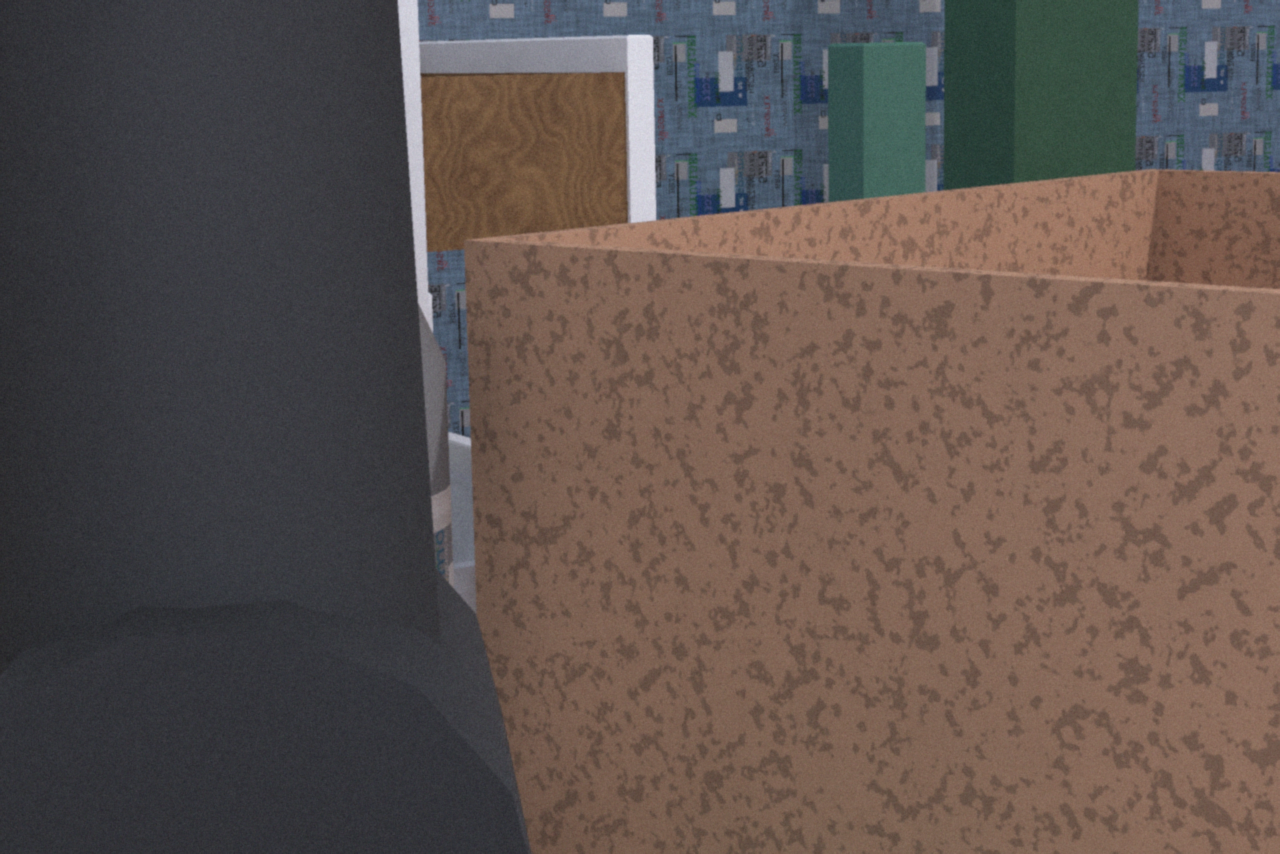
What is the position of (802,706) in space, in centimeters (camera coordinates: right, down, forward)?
(4.3, 7.5, 57.4)

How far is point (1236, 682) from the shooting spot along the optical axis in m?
0.48

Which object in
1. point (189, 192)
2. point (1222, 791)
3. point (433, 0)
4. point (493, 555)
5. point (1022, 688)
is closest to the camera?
point (189, 192)

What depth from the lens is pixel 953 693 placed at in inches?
21.22

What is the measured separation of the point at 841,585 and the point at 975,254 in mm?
293

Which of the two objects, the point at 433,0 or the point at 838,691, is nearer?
the point at 838,691

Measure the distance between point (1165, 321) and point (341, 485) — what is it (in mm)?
208

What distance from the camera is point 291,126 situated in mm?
354

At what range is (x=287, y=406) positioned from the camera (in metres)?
0.36

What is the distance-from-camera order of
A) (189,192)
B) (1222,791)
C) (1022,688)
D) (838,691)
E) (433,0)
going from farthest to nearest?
(433,0) > (838,691) > (1022,688) > (1222,791) > (189,192)

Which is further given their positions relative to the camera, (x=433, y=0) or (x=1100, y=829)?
(x=433, y=0)

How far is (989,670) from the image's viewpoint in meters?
0.53

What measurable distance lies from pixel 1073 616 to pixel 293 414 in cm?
22.6

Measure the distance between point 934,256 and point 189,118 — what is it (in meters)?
0.49

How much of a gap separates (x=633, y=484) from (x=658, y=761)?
80 mm

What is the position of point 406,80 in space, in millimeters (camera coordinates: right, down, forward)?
(-84, -124, 772)

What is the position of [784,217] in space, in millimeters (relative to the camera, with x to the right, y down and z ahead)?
(49, -72, 735)

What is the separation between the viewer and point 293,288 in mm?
357

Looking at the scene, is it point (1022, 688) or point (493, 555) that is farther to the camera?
point (493, 555)

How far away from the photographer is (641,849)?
624 mm

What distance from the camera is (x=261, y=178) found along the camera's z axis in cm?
35.2

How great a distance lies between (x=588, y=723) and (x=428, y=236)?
24.7 cm

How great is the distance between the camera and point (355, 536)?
1.218 ft
